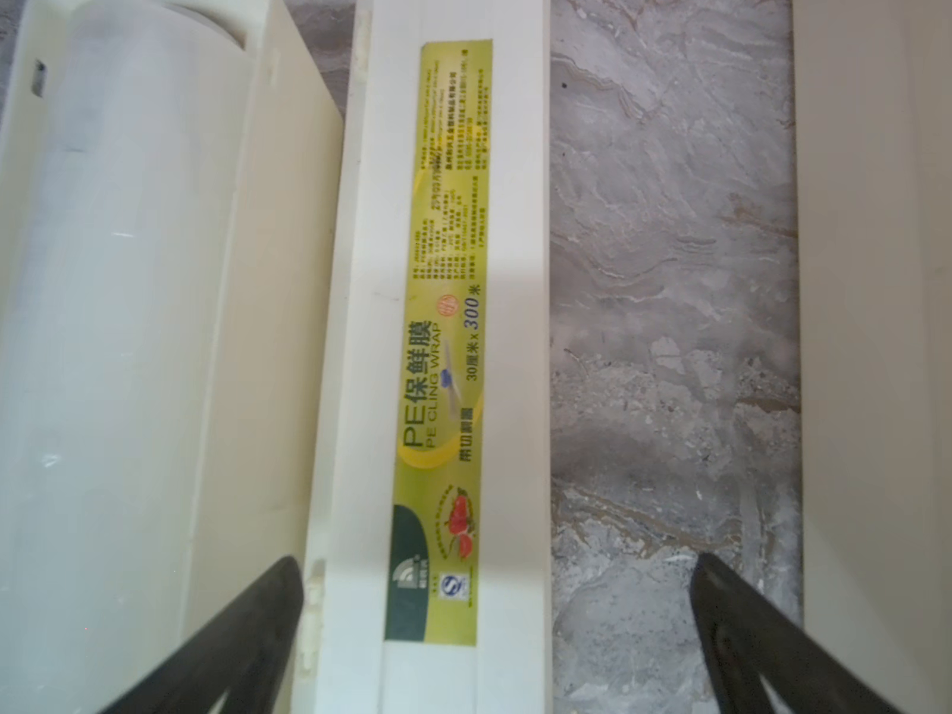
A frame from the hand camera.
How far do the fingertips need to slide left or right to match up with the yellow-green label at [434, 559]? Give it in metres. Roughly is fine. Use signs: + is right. -0.02
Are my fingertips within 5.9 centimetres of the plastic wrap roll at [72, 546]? Nope.
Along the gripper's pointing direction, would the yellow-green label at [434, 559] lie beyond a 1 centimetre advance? Yep.
